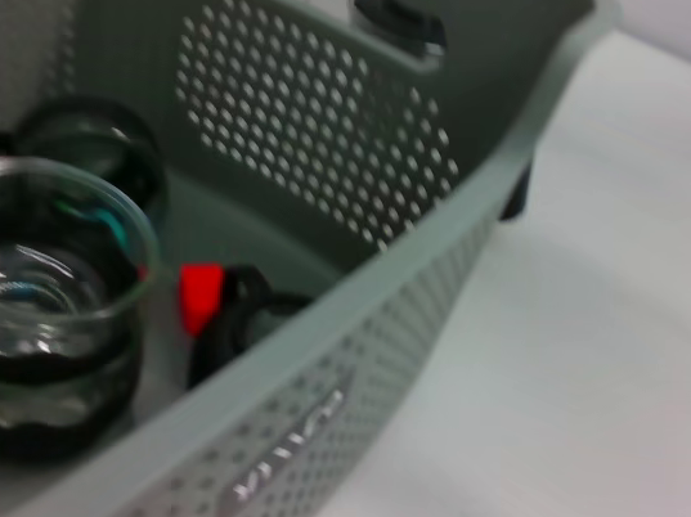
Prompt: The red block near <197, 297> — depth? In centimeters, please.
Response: 36.2

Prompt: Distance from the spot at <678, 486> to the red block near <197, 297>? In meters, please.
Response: 0.238

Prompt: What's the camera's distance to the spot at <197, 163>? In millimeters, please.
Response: 441

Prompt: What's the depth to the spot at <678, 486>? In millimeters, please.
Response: 366

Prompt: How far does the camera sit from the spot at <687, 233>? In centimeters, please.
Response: 54.1

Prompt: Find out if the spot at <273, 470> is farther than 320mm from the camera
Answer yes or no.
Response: No

